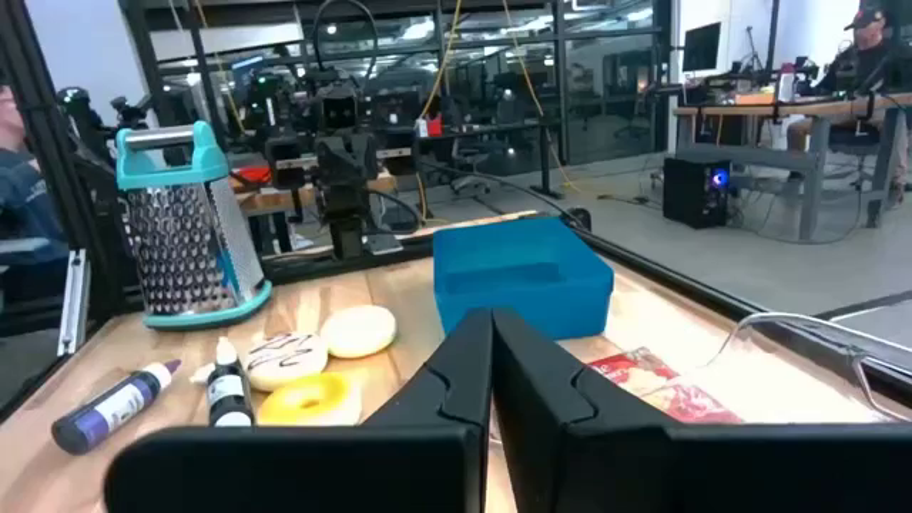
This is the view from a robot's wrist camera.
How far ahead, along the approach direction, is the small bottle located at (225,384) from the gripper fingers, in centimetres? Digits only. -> 24.2
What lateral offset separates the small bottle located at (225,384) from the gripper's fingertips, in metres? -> left: 0.211
